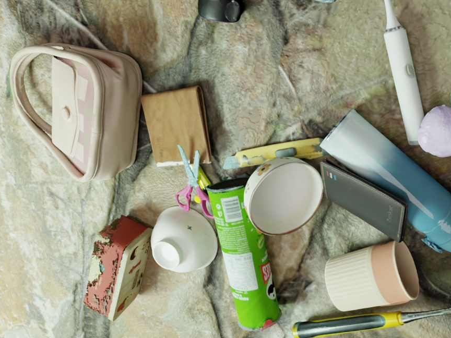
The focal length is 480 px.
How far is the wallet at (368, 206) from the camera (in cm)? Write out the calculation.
Opposite edges: (320, 172), (405, 225)
Physical size across the line of sight ≈ 12.9 cm
Size in pixels = √((405 − 320)² + (225 − 172)²) = 100 px
Distance from the camera = focal length × physical size / size in pixels = 480 × 12.9 / 100 = 61.9 cm
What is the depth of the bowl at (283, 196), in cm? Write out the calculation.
Opposite edges: (243, 196), (323, 196)
Physical size across the line of sight ≈ 11.0 cm
Size in pixels = 323 − 243 = 80 px
Distance from the camera = focal length × physical size / size in pixels = 480 × 11.0 / 80 = 66.0 cm
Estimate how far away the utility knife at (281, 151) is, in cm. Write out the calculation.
Opposite edges: (224, 160), (322, 148)
Physical size across the line of sight ≈ 14.1 cm
Size in pixels = √((322 − 224)² + (160 − 148)²) = 99 px
Distance from the camera = focal length × physical size / size in pixels = 480 × 14.1 / 99 = 68.4 cm
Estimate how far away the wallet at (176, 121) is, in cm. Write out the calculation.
Opposite edges: (169, 90), (181, 164)
Physical size across the line of sight ≈ 11.2 cm
Size in pixels = √((181 − 169)² + (164 − 90)²) = 75 px
Distance from the camera = focal length × physical size / size in pixels = 480 × 11.2 / 75 = 71.7 cm
